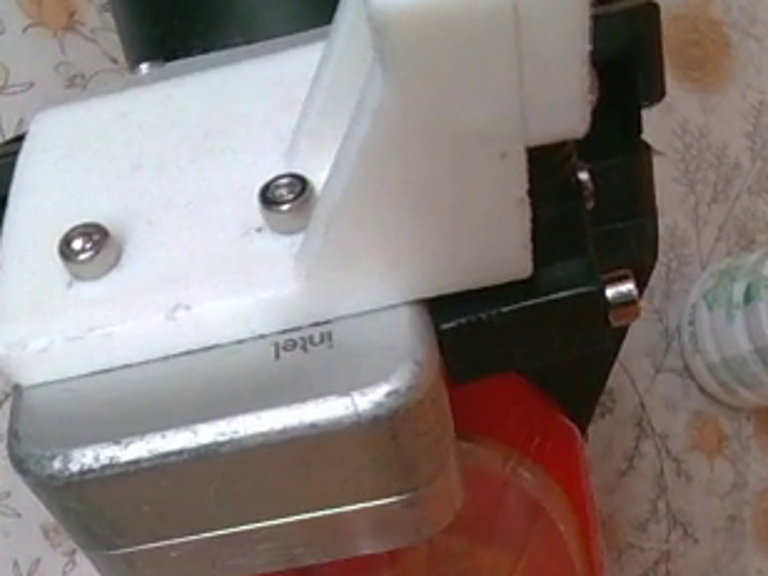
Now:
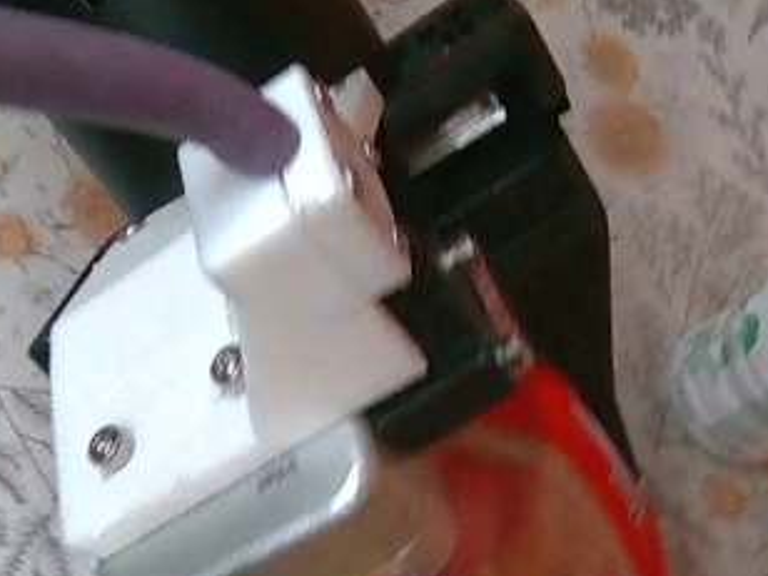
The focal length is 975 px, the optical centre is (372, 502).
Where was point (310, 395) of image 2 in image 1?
moved
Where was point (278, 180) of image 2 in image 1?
moved
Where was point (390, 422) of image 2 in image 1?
moved
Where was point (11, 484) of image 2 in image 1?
hidden
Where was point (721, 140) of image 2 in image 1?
out of view
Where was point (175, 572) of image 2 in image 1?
moved
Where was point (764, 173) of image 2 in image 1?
out of view
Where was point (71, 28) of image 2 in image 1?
moved
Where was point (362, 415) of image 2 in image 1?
moved
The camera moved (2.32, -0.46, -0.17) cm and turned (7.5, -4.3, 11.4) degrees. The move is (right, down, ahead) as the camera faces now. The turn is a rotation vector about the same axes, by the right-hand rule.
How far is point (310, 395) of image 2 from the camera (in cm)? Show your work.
Same point in image 1: it moved, so can't triangulate
Depth by eye ≈ 10.6 cm
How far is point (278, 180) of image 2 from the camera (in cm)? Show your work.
Same point in image 1: it moved, so can't triangulate
Depth by eye ≈ 8.9 cm
